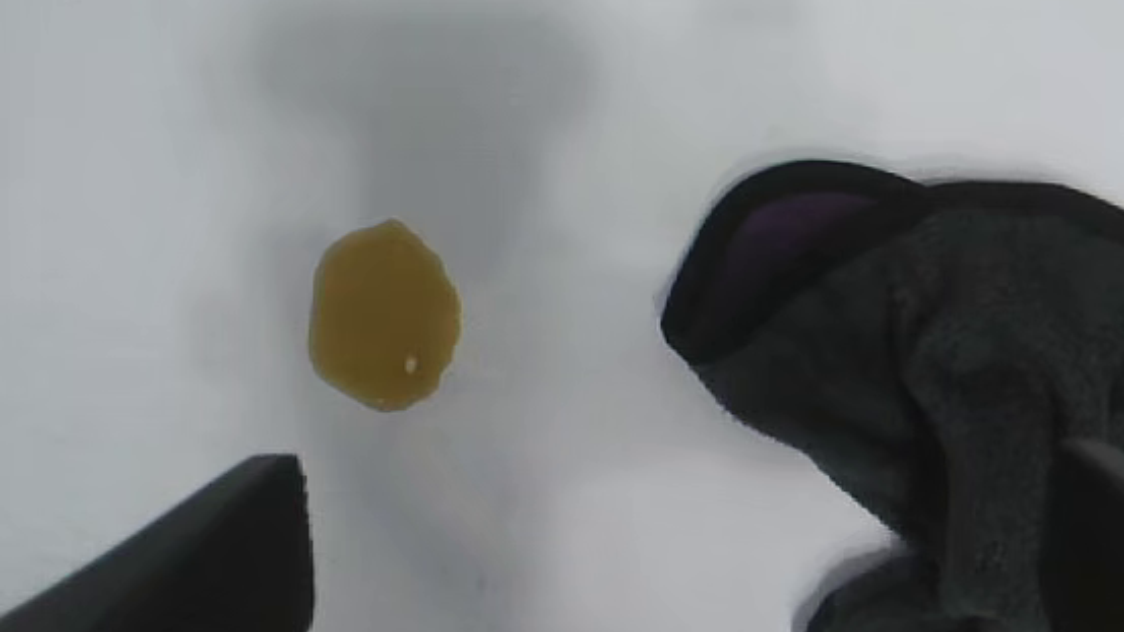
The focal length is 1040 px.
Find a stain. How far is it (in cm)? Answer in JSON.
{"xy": [387, 305], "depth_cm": 29.9}
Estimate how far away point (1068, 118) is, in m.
0.255
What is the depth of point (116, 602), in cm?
8.6
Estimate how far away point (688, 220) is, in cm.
28.1
